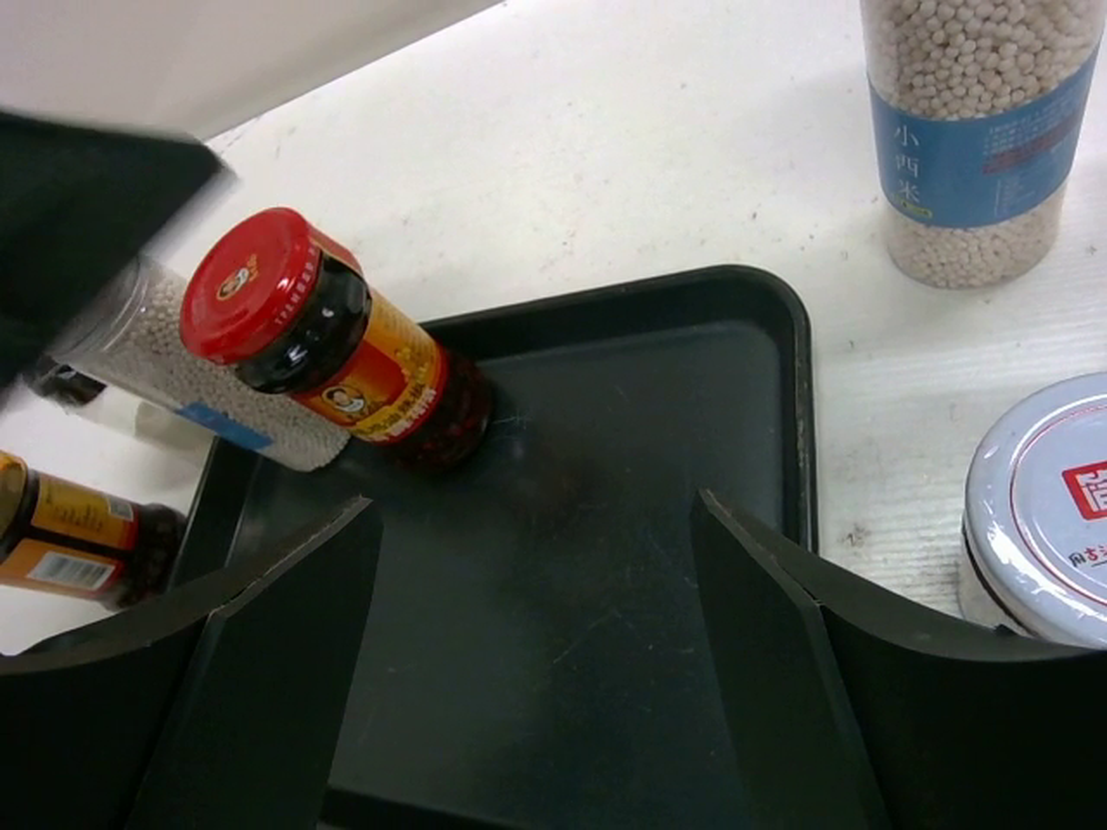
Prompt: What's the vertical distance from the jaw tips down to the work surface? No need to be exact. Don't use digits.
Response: Fourteen centimetres

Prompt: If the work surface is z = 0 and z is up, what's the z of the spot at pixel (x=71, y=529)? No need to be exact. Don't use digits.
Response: Seven centimetres

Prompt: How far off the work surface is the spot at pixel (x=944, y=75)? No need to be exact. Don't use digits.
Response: Ten centimetres

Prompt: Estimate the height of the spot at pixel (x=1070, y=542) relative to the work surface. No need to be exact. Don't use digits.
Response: Nine centimetres

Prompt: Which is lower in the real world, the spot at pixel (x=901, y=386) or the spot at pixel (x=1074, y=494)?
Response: The spot at pixel (x=901, y=386)

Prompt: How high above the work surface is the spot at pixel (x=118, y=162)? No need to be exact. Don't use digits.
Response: Twenty centimetres

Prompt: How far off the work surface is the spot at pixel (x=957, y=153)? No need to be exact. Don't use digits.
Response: Eight centimetres

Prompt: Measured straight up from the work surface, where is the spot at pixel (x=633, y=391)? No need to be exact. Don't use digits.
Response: Zero centimetres

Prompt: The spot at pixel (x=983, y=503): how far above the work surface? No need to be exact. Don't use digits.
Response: Nine centimetres

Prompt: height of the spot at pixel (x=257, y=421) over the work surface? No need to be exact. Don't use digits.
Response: Six centimetres

